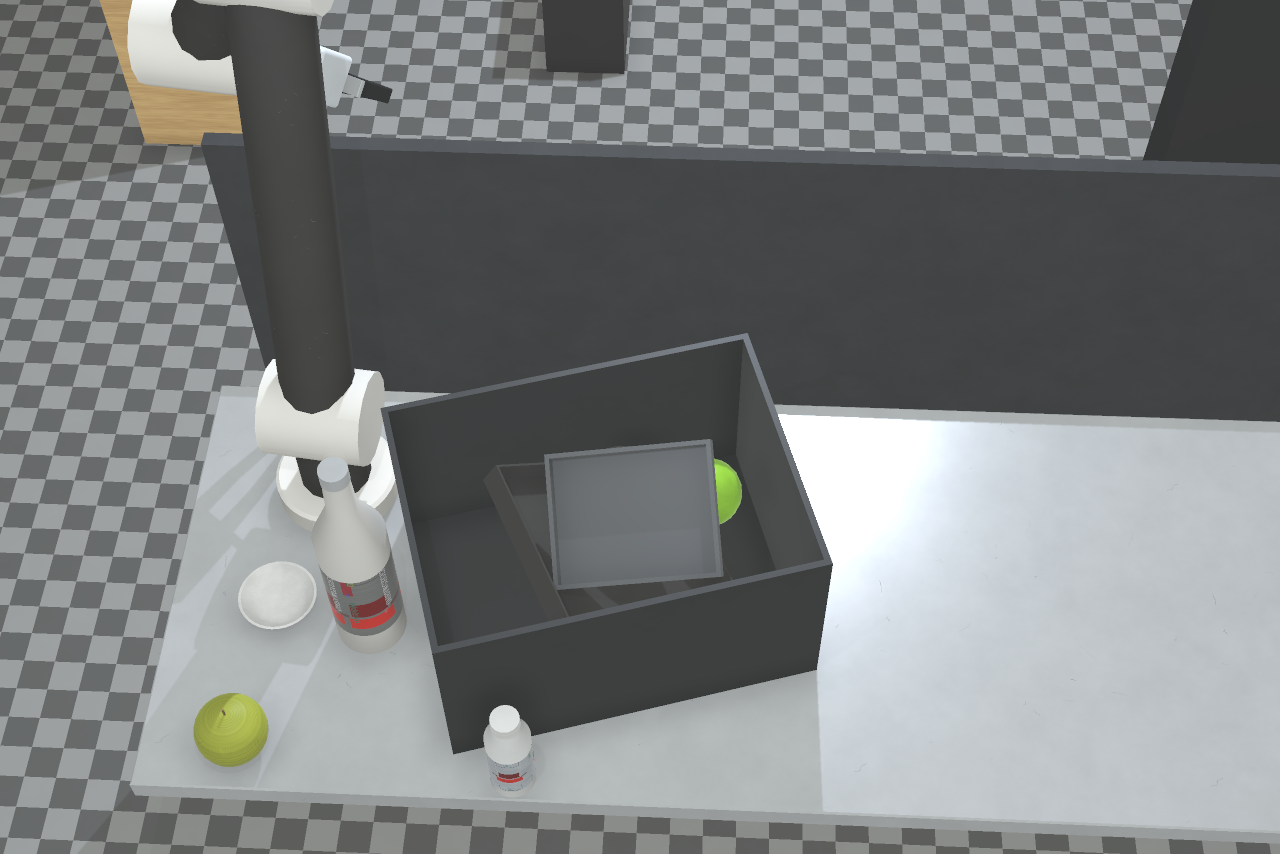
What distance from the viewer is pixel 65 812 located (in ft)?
8.621

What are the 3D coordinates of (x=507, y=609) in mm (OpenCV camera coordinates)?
(-147, 202, 1988)

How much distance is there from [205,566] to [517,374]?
558 mm

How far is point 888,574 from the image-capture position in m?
2.014

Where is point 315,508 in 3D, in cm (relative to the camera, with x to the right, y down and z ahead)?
(-36.6, 9.2, 202.9)

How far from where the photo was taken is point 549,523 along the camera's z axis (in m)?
1.824

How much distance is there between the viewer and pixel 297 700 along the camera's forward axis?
6.324 ft

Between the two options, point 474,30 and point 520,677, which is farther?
point 474,30

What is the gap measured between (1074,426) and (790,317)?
15.26 inches

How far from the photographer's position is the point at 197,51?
1724mm

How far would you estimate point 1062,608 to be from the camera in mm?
1987

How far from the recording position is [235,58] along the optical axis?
5.378ft

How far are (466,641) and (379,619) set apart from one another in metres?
0.220

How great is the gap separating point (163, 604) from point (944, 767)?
143.4 cm

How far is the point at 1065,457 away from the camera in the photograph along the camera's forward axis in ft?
6.906

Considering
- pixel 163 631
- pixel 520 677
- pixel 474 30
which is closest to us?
pixel 520 677

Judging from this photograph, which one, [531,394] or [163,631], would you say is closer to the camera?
[531,394]
